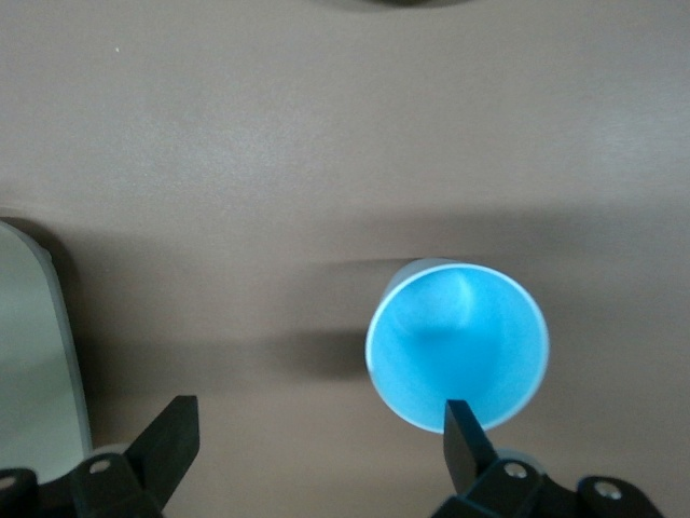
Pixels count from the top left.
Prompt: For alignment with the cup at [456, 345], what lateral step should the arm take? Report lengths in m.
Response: 0.076 meters right

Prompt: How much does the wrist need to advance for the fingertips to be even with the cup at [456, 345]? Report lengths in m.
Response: 0.089 meters

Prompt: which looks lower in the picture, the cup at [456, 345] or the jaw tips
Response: the jaw tips

